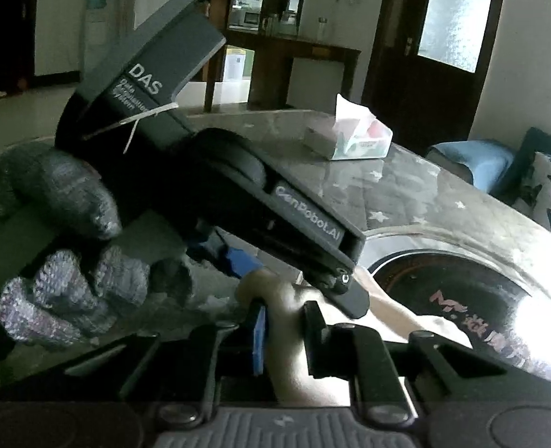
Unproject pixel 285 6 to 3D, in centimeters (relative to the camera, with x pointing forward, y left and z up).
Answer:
(299.7, -8.3, 208.4)

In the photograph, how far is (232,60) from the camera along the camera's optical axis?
425.7 centimetres

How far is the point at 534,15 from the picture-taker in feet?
4.34

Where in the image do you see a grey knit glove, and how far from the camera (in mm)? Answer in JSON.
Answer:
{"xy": [62, 280], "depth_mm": 122}

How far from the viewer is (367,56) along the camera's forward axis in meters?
2.31

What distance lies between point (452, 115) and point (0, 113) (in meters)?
4.28

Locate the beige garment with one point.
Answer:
[400, 318]

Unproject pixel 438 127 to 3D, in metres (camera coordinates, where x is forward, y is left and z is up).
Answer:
(2.143, -1.073, 0.635)

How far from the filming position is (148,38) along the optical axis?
0.434 ft

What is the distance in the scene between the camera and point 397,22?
7.162 ft

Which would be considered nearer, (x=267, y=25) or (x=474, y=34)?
(x=474, y=34)

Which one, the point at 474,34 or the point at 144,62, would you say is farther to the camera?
the point at 474,34

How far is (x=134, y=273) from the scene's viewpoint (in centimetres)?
14.8

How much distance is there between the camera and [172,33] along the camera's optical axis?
0.14 m

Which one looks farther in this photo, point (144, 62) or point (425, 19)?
point (425, 19)

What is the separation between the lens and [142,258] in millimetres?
153

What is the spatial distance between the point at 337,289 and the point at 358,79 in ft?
8.44

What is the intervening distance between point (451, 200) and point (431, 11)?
2.37 meters

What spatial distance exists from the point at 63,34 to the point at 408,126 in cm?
401.0
